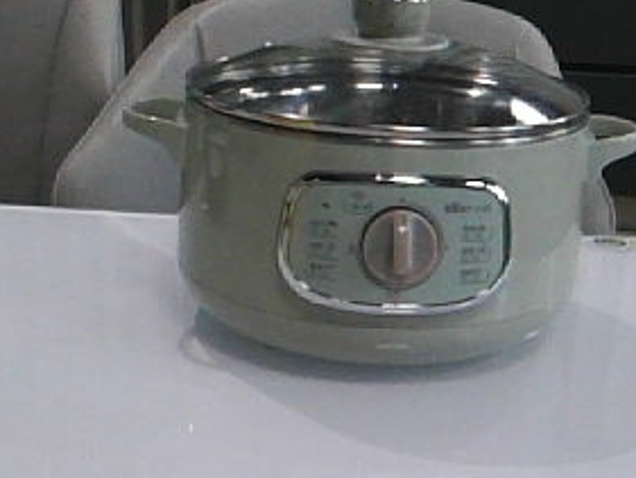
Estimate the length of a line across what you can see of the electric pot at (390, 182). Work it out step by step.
True size ~ 25.6 cm
Edge pixels: (191, 284), (585, 95)
Size in pixels = sqrt((585 - 191)**2 + (284 - 95)**2) = 437 px
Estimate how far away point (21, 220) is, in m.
0.854
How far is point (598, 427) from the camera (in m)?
0.583
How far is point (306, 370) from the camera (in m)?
0.630
